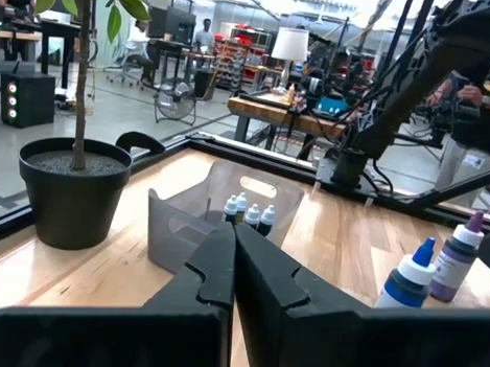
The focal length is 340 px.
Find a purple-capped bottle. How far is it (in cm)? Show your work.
Position in the image: (458, 255)
Edges: (435, 297), (481, 212)
Span in pixels = sqrt((481 - 435)^2 + (297 - 212)^2) = 97 px
Physical span: about 12.0 cm
Distance from the camera = focal length * physical span / span in pixels = 340 * 12.0 / 97 = 42.1 cm
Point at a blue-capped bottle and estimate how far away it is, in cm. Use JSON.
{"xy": [404, 293], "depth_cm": 30.6}
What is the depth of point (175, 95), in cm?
400.1
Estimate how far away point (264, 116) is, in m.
1.397
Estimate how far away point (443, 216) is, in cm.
64.4
